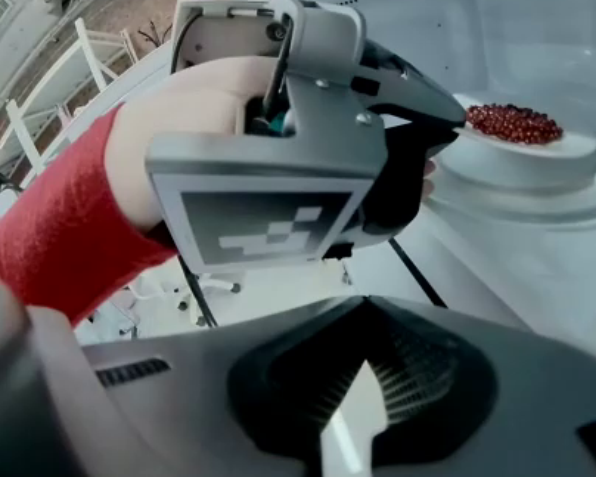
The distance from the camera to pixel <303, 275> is 1.159m.
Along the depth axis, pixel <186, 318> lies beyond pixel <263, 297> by 0.218m.
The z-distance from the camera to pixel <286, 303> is 1.123m.
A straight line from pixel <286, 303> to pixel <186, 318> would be 0.754m long.
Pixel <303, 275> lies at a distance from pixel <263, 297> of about 0.249m.
